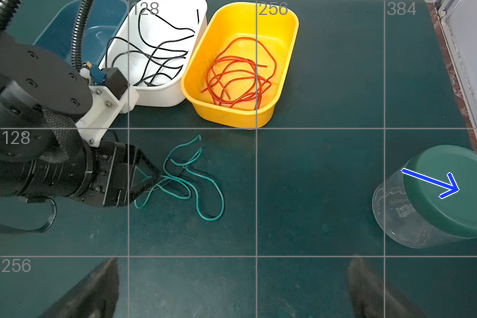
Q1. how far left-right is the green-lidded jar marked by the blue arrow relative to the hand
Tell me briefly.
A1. That's 8.2 inches to the right.

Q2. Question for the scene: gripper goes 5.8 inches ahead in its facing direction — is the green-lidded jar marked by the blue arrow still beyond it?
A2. No.

